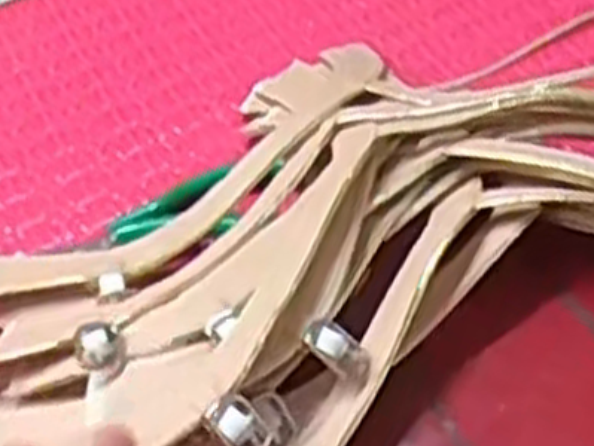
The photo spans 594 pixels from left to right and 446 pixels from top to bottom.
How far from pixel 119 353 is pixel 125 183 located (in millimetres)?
137

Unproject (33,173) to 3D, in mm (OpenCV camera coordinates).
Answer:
(-111, -21, 508)

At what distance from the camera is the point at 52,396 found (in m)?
0.38

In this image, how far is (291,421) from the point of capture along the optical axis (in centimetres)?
36.5

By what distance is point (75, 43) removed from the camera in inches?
22.26

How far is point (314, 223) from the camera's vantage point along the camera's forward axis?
0.40 metres

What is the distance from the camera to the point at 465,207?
40.0 centimetres

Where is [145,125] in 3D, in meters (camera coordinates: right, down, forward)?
(-0.066, -0.042, 0.518)

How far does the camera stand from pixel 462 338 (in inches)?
15.19

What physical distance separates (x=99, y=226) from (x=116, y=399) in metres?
0.13

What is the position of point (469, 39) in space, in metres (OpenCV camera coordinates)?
(0.078, -0.082, 0.530)

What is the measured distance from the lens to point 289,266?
0.38 m

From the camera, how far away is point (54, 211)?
0.49 metres

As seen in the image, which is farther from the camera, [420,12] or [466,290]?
[420,12]

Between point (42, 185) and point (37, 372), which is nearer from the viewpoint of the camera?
point (37, 372)

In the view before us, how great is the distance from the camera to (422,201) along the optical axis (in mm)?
413

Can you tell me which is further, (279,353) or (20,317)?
(20,317)

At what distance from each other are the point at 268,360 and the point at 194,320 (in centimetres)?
3.1

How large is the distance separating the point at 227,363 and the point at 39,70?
0.25 m

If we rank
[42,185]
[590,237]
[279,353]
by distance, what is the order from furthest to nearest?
[42,185] > [590,237] > [279,353]

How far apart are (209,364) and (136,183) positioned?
0.15 metres

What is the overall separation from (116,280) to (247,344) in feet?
0.22

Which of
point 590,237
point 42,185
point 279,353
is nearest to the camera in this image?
point 279,353
